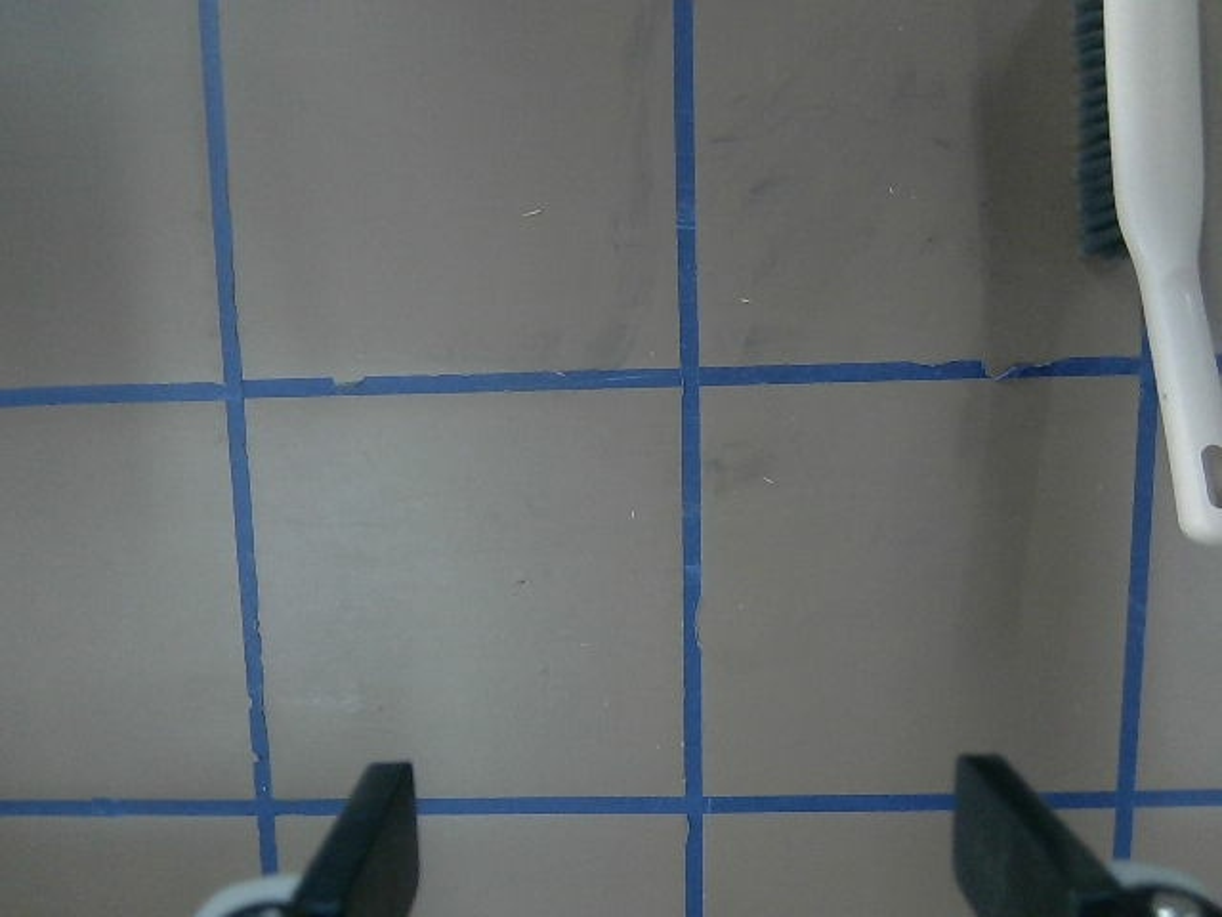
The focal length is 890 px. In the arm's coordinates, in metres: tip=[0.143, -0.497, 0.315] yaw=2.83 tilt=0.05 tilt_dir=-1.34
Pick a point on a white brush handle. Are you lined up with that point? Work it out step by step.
White brush handle: pixel (1152, 37)
Going straight down, the gripper lands at: (659, 534)
Offset right in the image ≈ 0.219 m
Offset up in the image ≈ 0.224 m
Image right, in the arm's axes = (cos(yaw), sin(yaw)) = (cos(2.83), sin(2.83)) = (-0.952, 0.307)
Image up, in the arm's axes = (-sin(yaw), cos(yaw)) = (-0.307, -0.952)
Move = offset right * image right + offset up * image up = 0.219 * (-0.952, 0.307) + 0.224 * (-0.307, -0.952) = (-0.277, -0.146) m
New position = tip + move = (0.143, -0.497) + (-0.277, -0.146) = (-0.134, -0.643) m
Length of the move = sqrt((-0.277)^2 + (-0.146)^2) = 0.313 m
Lined up (within 0.02 m)? 0.313 >= 0.02, so no
